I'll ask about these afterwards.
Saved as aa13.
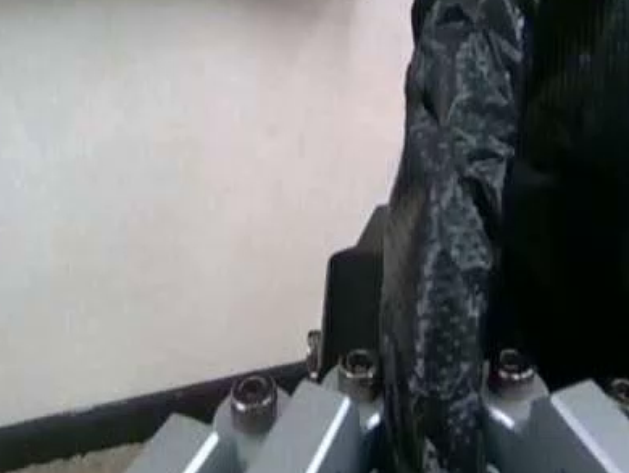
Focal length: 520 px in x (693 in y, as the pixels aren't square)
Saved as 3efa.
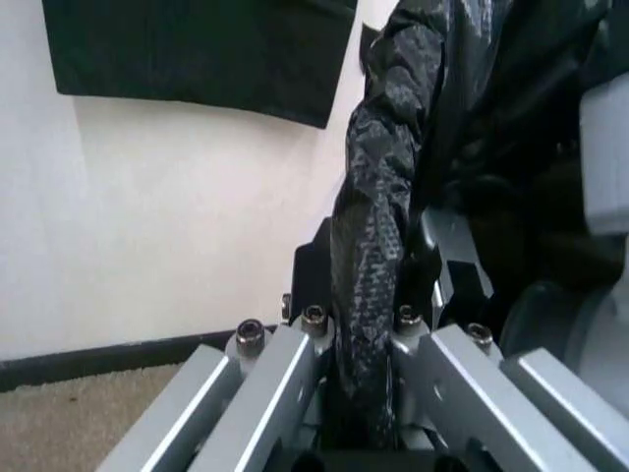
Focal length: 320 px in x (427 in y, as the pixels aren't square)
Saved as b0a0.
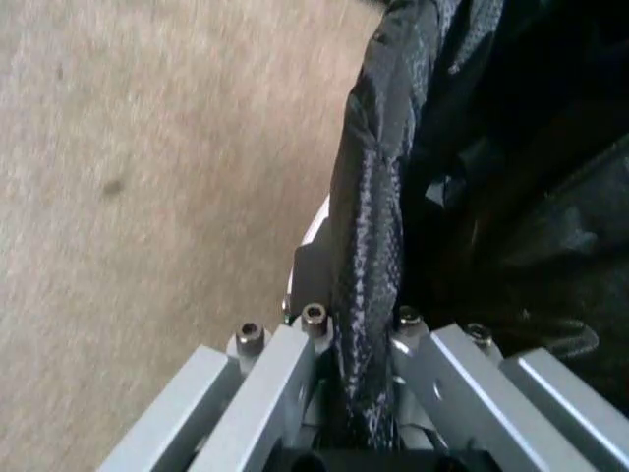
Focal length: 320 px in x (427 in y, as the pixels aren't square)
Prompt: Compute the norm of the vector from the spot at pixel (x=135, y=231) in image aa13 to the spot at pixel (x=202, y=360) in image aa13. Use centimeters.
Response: About 15.7 centimetres.

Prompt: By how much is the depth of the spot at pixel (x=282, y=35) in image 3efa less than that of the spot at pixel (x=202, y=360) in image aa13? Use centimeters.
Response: 21.5 centimetres.

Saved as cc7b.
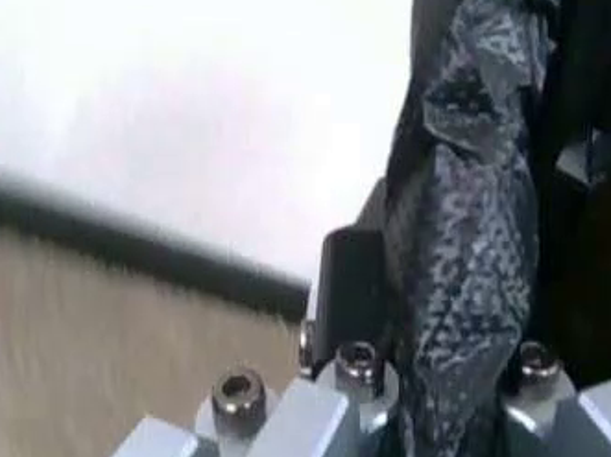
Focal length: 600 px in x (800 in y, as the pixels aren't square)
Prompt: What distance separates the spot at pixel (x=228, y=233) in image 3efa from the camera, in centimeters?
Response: About 52.2 centimetres.

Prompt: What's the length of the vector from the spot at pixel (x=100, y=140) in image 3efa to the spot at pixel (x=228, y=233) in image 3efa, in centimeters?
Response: About 20.0 centimetres.

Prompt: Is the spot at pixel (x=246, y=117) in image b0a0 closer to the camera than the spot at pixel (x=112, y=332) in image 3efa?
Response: Yes.

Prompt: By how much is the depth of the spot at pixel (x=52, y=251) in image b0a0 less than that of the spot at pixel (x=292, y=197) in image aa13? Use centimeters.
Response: 21.6 centimetres.

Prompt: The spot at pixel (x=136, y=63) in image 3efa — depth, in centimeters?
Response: About 33.3 centimetres.

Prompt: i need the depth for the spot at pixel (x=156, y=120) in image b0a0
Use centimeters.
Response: About 35.4 centimetres.

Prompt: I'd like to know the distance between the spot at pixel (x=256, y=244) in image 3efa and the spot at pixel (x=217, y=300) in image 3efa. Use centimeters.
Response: About 11.6 centimetres.

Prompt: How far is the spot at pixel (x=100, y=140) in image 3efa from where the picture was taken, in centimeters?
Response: About 38.4 centimetres.

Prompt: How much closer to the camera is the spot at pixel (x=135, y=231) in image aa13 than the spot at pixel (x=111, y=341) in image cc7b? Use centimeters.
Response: 9.6 centimetres.

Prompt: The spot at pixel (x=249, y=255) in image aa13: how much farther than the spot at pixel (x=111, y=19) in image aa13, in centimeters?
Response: About 15.0 centimetres.

